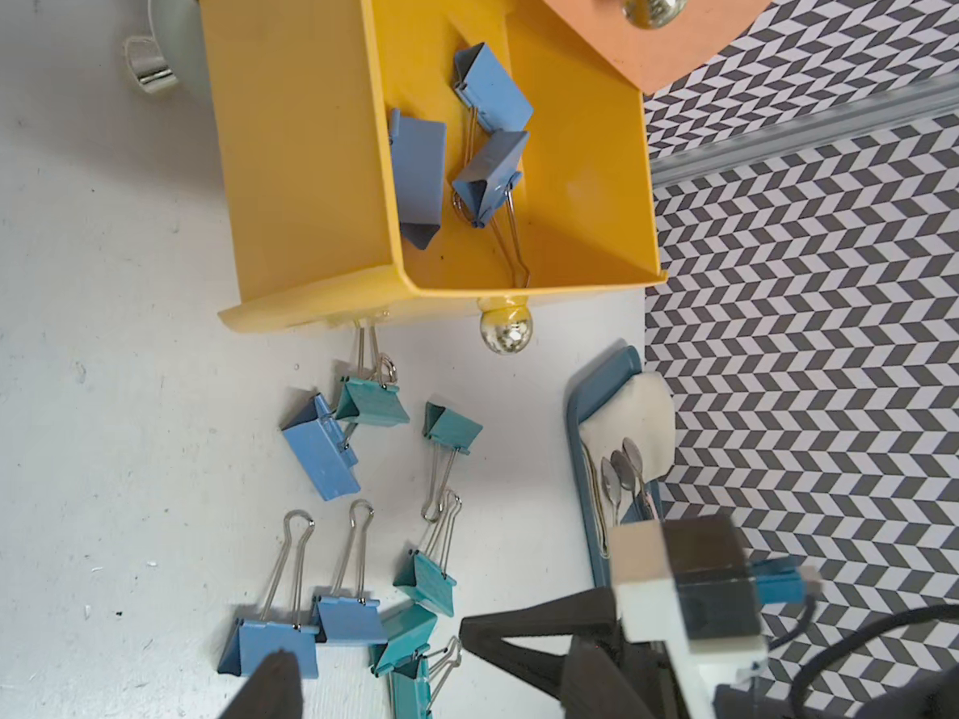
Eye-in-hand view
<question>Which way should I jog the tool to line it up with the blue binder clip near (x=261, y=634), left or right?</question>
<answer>left</answer>
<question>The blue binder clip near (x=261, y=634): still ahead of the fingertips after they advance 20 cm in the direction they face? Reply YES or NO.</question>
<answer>NO.</answer>
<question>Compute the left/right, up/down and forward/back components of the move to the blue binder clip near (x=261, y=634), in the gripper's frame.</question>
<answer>Left 7.6 cm / down 16.4 cm / forward 13.0 cm.</answer>
